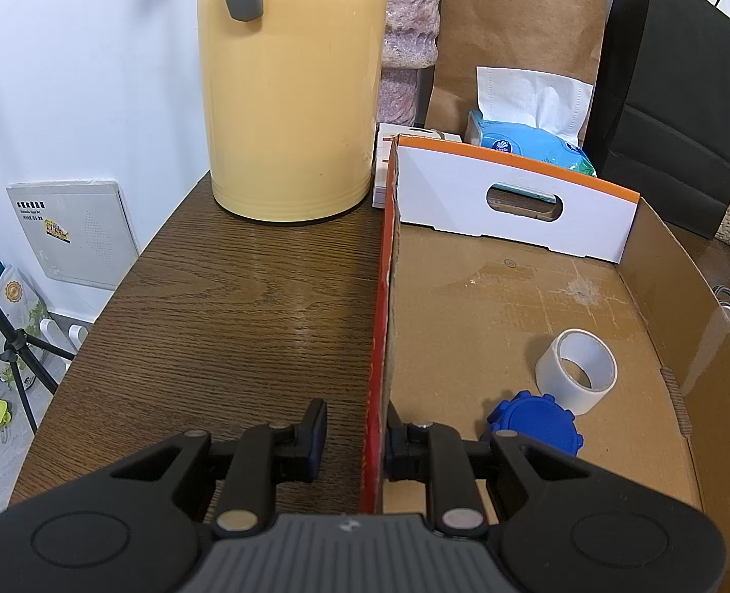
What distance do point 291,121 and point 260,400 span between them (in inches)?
6.99

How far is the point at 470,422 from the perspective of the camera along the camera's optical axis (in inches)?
7.46

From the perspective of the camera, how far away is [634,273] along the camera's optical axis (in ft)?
0.913

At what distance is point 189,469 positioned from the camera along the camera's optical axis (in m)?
0.070

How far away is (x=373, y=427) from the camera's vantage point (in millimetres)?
118

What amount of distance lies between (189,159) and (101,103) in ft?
0.729

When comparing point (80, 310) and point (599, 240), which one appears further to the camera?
point (80, 310)

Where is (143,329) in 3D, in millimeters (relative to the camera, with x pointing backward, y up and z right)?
(-212, -19, -138)

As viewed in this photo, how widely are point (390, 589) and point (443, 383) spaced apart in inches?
6.73

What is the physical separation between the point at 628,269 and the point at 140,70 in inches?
28.65

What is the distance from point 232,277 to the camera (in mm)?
249

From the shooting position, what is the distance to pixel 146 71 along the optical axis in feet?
1.576

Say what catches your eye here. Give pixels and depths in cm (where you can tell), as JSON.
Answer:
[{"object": "white tape roll", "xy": [577, 364], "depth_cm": 21.6}, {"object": "blue round cap", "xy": [535, 428]}, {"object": "yellow thermos", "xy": [292, 87], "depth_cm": 21.9}, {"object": "cardboard box", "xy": [509, 299], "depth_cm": 25.8}]

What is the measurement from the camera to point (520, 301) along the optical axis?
0.848ft

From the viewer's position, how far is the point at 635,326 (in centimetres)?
25.3

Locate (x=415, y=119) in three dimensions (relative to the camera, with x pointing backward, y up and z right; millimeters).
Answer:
(-446, 223, 64)

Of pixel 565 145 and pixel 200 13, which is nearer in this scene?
pixel 200 13

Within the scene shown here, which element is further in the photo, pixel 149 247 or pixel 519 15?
pixel 519 15
